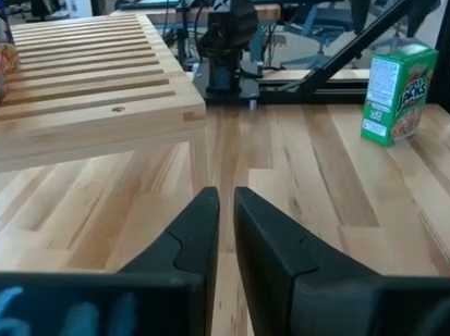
Does moving the green cereal box near [402, 67] to the image centre require increasing its x-coordinate?
Answer: no
Between saying the green cereal box near [402, 67] is on the photo's right and saying it is on the photo's left, which is the mistake, the first or the second?
Answer: the second
